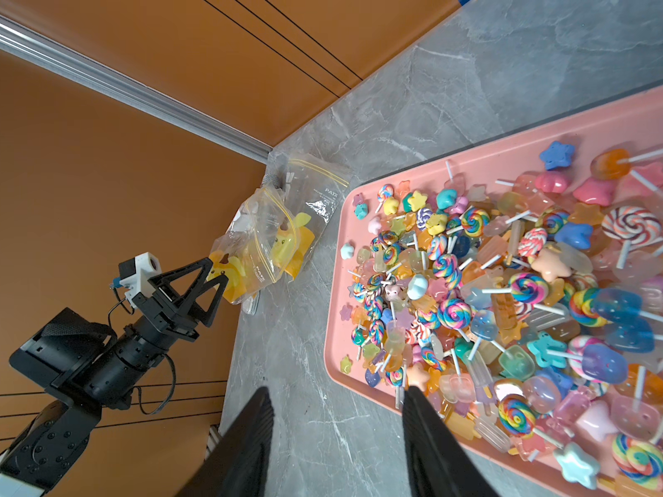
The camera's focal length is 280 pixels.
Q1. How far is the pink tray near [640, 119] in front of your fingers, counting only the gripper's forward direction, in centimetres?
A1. 16.4 cm

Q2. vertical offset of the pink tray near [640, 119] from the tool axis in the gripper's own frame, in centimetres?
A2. 7.1 cm up

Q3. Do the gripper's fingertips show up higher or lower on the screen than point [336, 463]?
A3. higher

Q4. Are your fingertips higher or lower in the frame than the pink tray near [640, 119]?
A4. lower

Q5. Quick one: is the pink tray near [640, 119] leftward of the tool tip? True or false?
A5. false

